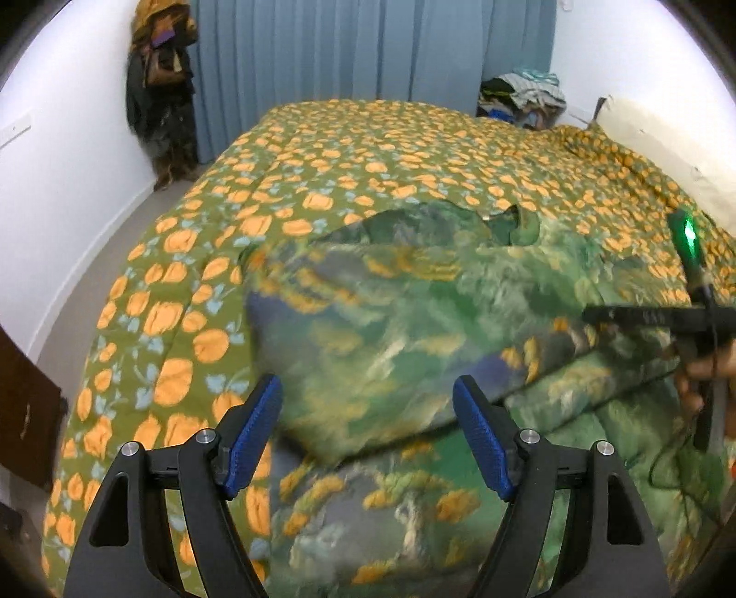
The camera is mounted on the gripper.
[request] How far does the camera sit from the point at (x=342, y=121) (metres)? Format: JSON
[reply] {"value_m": 0.833}
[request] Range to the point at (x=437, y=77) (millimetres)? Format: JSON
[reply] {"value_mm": 1516}
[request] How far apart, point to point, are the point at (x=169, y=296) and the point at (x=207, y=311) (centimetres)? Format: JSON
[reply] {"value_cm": 6.4}
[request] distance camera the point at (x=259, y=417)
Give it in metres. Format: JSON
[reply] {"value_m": 0.085}
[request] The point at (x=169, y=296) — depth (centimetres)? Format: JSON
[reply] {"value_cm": 27.3}
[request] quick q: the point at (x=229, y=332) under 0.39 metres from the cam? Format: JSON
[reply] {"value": true}
